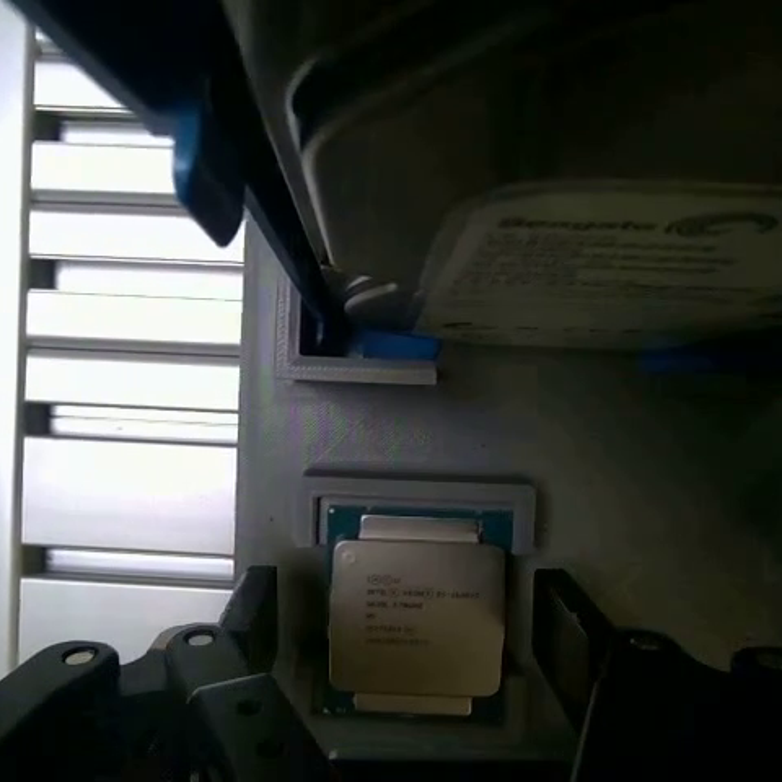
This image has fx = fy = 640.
the cpu_width (centimetres): 4.2
farther object (the cpu | the large silver hard drive): cpu
distance the cpu @ (x=417, y=618) to the large silver hard drive @ (x=647, y=269) (centimetres): 10.8
